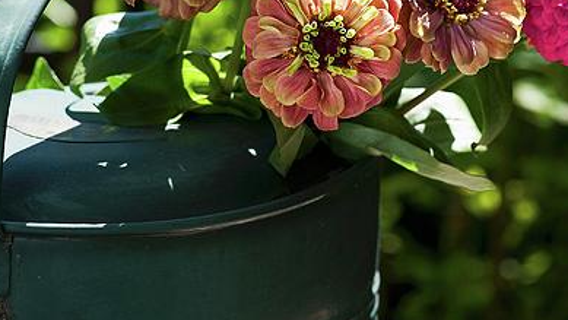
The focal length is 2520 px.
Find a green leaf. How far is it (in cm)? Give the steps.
Position in the image: (399, 152)
Edges: (332, 130), (491, 187)
Apparent size = sqrt((491 - 332)^2 + (187 - 130)^2) = 169 px
Real size: about 7.6 cm
Depth = focal length * real size / apparent size = 2520 * 7.6 / 169 = 113.3 cm
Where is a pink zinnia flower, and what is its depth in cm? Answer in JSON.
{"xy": [320, 46], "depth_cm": 107.5}
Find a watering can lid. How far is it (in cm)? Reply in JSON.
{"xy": [95, 168], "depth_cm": 109.6}
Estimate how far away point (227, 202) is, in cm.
110.5
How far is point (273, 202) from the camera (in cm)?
110.5
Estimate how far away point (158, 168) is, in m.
1.10
